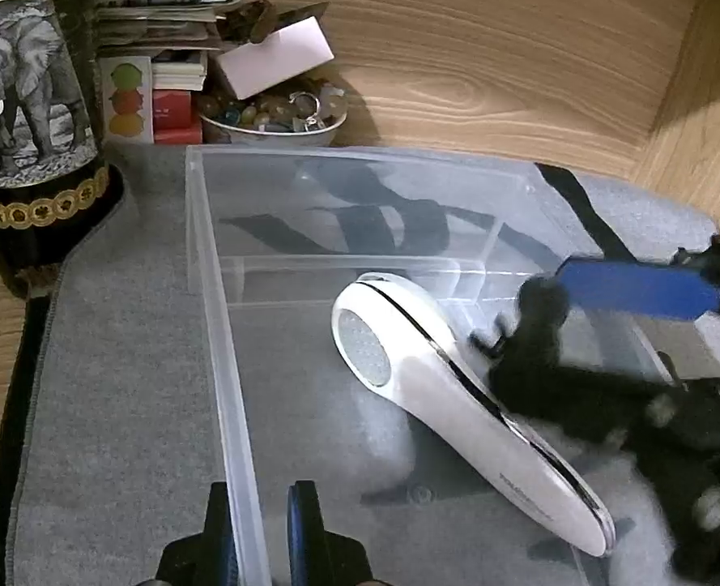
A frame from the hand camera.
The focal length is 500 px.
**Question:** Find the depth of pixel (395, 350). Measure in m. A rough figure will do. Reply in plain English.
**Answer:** Along the camera's viewing axis, pixel (395, 350) is 0.19 meters out.

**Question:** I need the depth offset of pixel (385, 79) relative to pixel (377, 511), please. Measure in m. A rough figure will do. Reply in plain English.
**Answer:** Subtracting the depth of pixel (377, 511) from that of pixel (385, 79) gives 0.24 meters.

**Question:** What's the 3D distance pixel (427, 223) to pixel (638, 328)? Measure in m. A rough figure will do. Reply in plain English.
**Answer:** The actual distance between pixel (427, 223) and pixel (638, 328) is close to 0.11 meters.

